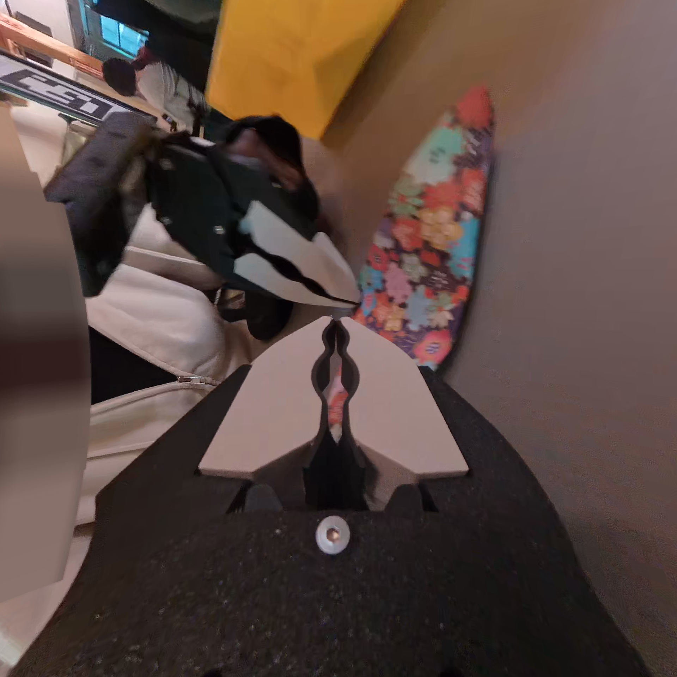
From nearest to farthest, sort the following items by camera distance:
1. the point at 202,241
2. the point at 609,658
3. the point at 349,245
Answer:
the point at 609,658
the point at 202,241
the point at 349,245

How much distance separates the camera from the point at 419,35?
0.179 meters

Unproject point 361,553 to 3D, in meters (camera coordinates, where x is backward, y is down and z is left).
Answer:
(-0.048, 0.036, -0.004)

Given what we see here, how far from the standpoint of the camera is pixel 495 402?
0.124 m

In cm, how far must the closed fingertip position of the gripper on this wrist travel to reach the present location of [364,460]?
8.5

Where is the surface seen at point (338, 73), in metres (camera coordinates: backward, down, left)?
(-0.229, -0.214, 0.000)

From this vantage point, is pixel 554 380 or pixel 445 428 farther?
pixel 554 380

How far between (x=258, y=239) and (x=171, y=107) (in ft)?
8.688

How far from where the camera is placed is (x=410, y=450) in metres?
0.069

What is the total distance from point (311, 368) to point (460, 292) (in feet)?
0.269

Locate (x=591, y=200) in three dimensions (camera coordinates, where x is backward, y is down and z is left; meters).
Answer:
(-0.101, -0.049, -0.090)

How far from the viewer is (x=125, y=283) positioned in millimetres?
350

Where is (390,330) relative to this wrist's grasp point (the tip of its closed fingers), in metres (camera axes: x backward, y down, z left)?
(-0.031, 0.004, -0.034)

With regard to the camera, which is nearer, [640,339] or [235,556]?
[235,556]

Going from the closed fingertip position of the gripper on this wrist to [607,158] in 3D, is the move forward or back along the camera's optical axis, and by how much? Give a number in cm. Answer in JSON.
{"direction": "back", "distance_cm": 4.6}

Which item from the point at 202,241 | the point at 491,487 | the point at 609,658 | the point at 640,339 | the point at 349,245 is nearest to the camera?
the point at 609,658

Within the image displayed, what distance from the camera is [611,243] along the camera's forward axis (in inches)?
3.78

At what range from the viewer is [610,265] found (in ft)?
0.314

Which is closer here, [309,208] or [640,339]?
[640,339]

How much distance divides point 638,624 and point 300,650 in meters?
0.113

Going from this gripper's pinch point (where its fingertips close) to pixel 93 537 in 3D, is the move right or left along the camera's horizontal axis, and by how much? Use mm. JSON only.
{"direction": "left", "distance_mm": 44}

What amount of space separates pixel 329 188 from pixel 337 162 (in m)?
0.023

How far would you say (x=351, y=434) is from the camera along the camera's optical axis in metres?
0.073

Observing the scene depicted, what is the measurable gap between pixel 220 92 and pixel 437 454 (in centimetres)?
29.7

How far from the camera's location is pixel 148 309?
1.135 feet

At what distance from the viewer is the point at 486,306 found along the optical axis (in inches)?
5.13

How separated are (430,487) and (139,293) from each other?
0.402 metres
